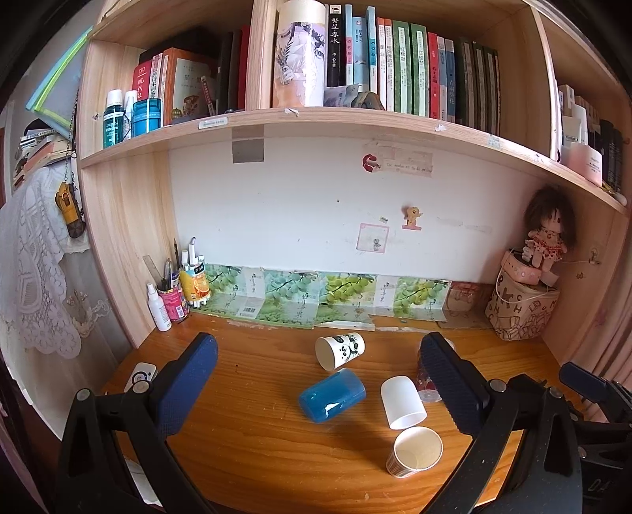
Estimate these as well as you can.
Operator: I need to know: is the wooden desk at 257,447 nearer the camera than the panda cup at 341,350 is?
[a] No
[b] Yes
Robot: b
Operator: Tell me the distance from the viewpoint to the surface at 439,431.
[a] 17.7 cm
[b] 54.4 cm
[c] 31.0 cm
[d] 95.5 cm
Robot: c
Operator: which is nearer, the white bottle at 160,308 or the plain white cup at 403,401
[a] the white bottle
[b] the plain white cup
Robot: b
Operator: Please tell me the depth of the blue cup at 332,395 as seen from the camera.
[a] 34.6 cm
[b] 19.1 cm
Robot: a
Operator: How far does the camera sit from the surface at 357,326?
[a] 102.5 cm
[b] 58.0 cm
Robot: b
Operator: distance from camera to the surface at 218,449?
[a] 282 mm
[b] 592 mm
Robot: a
